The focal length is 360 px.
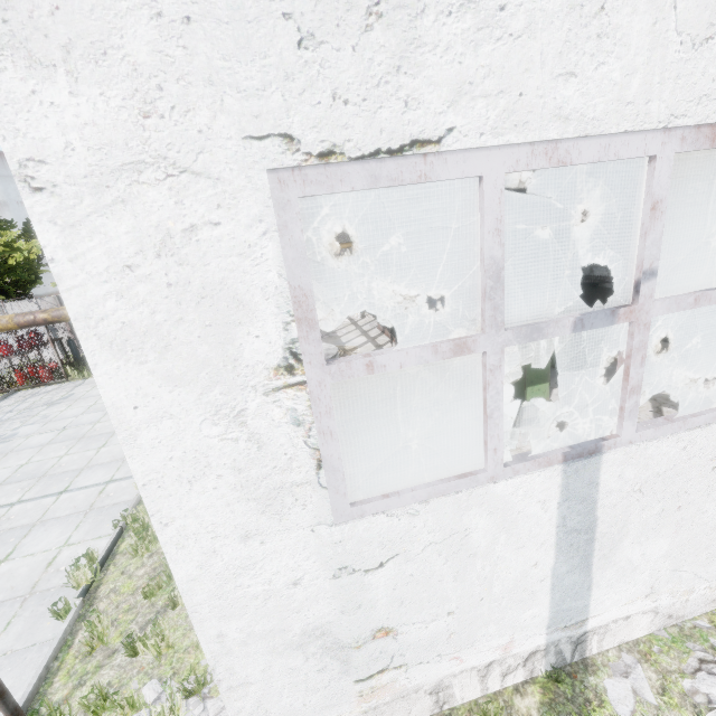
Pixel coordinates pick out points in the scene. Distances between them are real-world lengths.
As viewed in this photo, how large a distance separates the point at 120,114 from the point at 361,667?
4496 mm

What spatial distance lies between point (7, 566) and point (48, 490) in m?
2.47

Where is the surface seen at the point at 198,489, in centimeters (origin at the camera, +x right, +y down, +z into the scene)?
(-108, 89, 243)

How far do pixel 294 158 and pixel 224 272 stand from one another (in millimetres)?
746

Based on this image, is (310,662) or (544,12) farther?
(310,662)

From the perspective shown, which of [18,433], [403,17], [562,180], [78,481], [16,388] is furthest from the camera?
[562,180]

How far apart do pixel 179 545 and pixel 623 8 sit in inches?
174

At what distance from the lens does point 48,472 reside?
938 centimetres

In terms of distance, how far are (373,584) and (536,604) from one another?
71.9 inches

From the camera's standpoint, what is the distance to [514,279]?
31.8 ft

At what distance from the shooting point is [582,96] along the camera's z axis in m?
2.21

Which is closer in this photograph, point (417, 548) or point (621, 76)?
point (621, 76)

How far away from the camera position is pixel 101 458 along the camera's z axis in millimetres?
9727

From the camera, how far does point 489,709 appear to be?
3588 millimetres

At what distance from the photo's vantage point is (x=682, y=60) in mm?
2275

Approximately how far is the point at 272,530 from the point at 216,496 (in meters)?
0.51

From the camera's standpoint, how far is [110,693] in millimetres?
4324

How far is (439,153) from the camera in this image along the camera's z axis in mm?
2162

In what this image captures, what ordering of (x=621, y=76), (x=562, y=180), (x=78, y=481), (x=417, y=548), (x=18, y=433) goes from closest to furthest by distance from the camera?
(x=621, y=76) → (x=417, y=548) → (x=78, y=481) → (x=18, y=433) → (x=562, y=180)

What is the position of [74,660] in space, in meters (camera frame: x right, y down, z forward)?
(-3.76, 4.01, 4.74)

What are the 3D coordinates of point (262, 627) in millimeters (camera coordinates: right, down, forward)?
(-777, 2186, 2908)

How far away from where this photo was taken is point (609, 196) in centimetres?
2230

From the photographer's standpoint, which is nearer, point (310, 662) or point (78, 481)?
point (310, 662)
